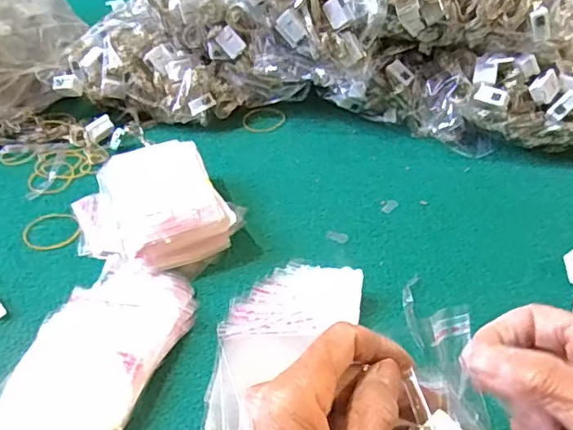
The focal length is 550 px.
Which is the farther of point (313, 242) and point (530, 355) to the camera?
point (313, 242)

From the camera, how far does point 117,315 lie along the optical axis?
0.379m

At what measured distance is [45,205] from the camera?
1.593 feet

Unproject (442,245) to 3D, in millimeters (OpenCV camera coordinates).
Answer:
(123, 24, 435)

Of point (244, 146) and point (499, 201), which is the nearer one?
point (499, 201)

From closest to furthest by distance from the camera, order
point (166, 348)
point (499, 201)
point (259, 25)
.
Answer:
point (166, 348), point (499, 201), point (259, 25)

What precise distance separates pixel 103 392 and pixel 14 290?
0.433 feet

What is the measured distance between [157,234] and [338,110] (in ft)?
0.855

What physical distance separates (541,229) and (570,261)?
0.143 feet

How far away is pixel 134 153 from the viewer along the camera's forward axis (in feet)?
1.536

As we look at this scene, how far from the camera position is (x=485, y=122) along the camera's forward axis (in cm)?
49.1

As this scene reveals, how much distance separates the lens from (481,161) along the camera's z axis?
50.9 cm

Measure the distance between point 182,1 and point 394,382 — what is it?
1.396 feet

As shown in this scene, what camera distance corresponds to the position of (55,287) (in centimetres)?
41.5

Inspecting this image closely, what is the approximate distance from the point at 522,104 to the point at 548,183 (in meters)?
0.073

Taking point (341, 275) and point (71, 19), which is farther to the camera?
point (71, 19)

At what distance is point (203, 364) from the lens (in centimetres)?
36.1

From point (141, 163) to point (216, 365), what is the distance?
190 millimetres

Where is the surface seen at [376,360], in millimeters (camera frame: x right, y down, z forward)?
(41, 67, 253)

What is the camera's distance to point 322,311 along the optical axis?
0.379 metres

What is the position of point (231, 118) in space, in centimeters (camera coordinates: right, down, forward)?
(-5.6, -9.9, 57.2)

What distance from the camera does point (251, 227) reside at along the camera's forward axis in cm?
45.4

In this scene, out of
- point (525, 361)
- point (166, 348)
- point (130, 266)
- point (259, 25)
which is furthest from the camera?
point (259, 25)
